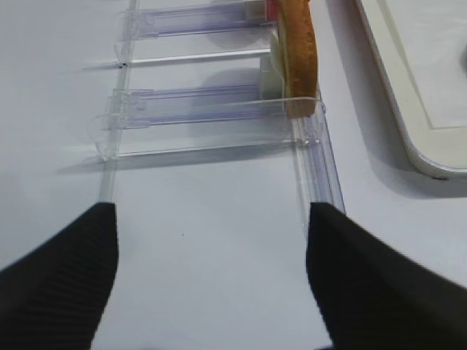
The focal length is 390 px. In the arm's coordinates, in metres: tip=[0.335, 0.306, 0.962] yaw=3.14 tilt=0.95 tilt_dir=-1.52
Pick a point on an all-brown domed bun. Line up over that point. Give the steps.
All-brown domed bun: at (299, 46)
Going straight down, the gripper lands at: (230, 316)
Offset right in the image ≈ 0.054 m
Offset up in the image ≈ 0.148 m
Image right, in the arm's axes = (cos(yaw), sin(yaw)) = (cos(3.14), sin(3.14)) = (-1.000, 0.002)
Image up, in the arm's axes = (-sin(yaw), cos(yaw)) = (-0.002, -1.000)
Move = offset right * image right + offset up * image up = 0.054 * (-1.000, 0.002) + 0.148 * (-0.002, -1.000) = (-0.054, -0.148) m
Goal = tip + move = (0.335, 0.306) + (-0.054, -0.148) = (0.281, 0.158) m
Length of the move = sqrt((-0.054)^2 + (-0.148)^2) = 0.158 m
Lined up before moving (within 0.02 m)? 0.158 >= 0.02, so no
